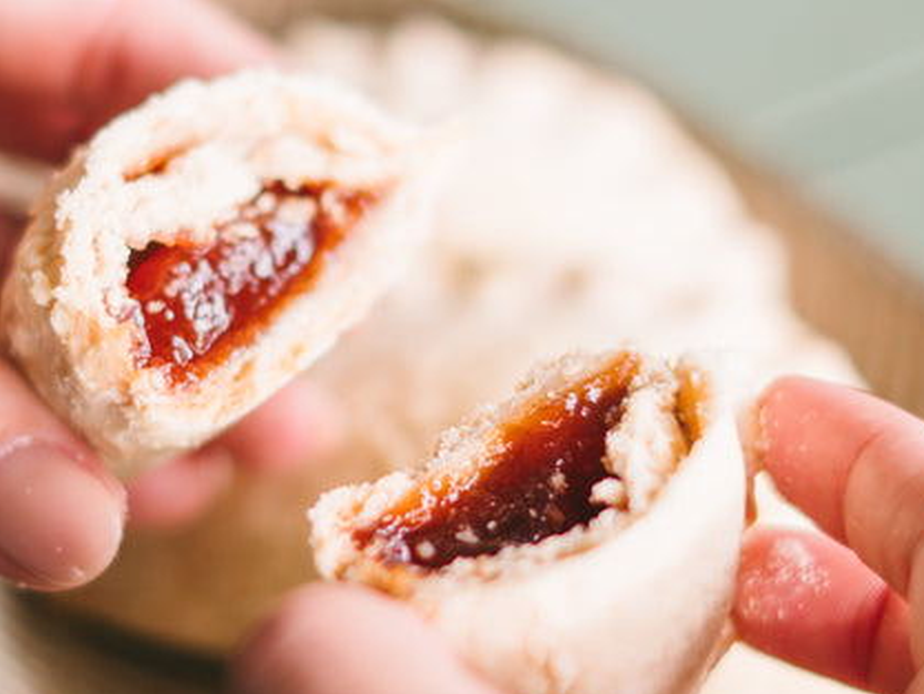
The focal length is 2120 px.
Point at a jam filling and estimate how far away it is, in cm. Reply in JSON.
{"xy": [512, 482], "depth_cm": 21.4}
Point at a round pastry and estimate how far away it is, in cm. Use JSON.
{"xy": [207, 253], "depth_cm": 24.0}
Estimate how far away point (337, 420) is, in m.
0.317
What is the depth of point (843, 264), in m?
0.320
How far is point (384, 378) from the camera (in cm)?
32.1
